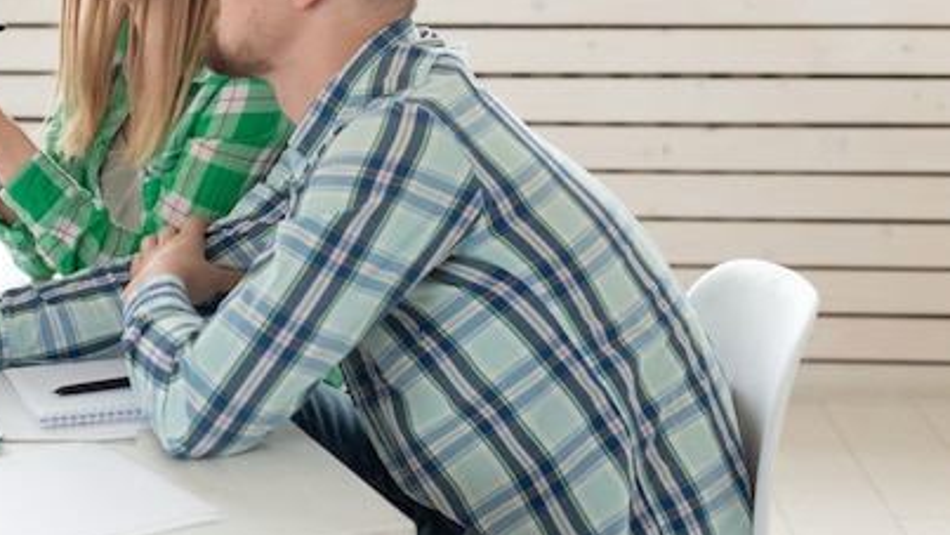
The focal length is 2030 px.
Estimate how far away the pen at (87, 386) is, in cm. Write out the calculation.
Opposite edges: (54, 392), (130, 381)
True size across the view ~ 6.7 cm
Size in the image = sqrt((130 - 54)**2 + (392 - 381)**2) = 77 px
Depth = focal length * true size / size in the image = 2030 * 6.7 / 77 = 176.6 cm
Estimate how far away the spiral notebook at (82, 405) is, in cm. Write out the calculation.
Opposite edges: (4, 371), (142, 421)
True size across the view ~ 12.7 cm
Size in the image = sqrt((142 - 4)**2 + (421 - 371)**2) = 147 px
Depth = focal length * true size / size in the image = 2030 * 12.7 / 147 = 175.4 cm
